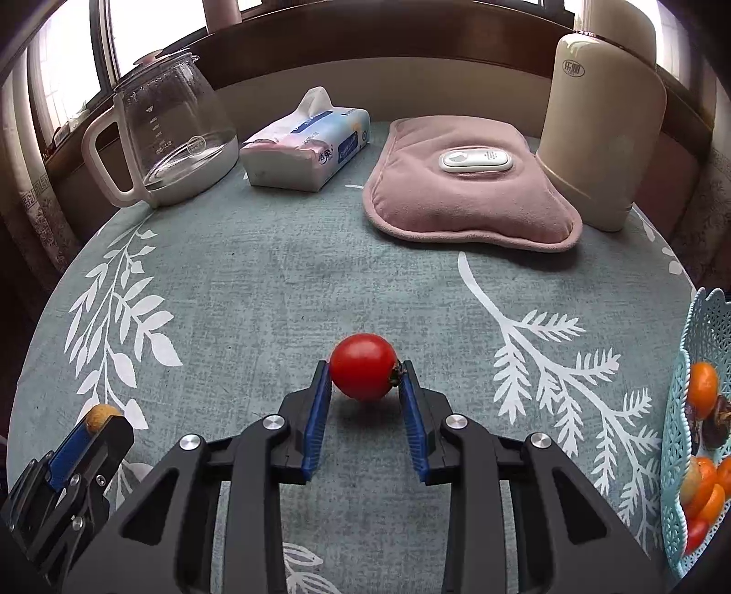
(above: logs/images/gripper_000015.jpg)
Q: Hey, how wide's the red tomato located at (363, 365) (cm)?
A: 2.9 cm
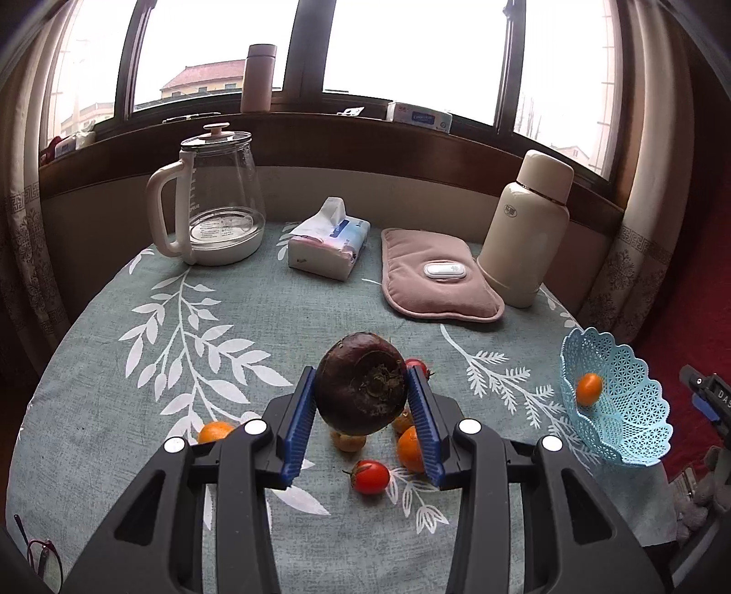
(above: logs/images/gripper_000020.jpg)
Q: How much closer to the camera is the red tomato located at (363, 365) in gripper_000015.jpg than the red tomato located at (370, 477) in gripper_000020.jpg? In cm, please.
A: 5.7 cm
